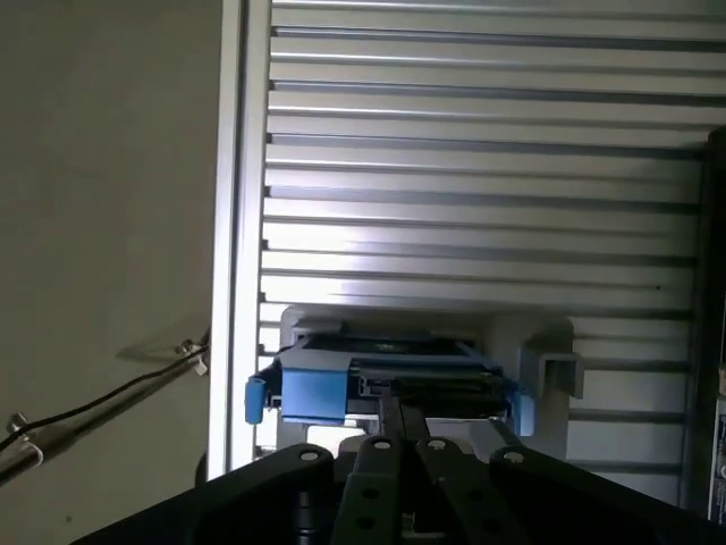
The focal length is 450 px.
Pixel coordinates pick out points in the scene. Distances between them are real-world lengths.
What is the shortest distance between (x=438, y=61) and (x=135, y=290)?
1055 millimetres

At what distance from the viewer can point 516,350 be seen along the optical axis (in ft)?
1.11

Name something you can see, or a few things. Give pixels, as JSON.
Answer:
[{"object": "cable", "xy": [106, 397]}]

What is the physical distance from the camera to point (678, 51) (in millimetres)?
334

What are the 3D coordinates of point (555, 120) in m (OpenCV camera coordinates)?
(0.145, -0.119, 0.336)

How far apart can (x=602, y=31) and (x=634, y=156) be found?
9.7cm

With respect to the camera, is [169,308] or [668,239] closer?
[668,239]

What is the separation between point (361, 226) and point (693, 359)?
0.889ft

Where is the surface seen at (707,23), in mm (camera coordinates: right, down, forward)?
(258, -191, 334)

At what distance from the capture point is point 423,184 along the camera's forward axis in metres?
0.34

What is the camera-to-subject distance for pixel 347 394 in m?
0.18

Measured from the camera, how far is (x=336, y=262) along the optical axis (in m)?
0.34

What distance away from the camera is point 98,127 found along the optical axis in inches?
45.96

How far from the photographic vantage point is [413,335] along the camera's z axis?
0.33 m

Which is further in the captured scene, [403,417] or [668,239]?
[668,239]

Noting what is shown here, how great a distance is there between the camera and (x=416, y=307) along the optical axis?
1.116 feet

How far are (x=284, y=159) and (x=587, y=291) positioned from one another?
0.25 meters

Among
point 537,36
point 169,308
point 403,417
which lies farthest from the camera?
point 169,308
